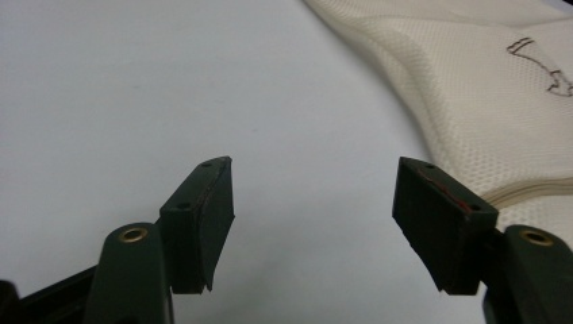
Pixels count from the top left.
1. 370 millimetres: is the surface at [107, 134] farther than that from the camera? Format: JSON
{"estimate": false}
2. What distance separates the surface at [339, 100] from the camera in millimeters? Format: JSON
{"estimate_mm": 209}
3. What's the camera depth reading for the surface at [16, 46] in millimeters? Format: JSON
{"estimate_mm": 190}
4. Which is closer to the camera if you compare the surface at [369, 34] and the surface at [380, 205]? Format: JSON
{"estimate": "surface at [380, 205]"}
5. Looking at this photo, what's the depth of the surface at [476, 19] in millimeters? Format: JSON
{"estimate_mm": 335}
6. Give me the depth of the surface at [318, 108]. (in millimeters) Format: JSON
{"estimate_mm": 201}
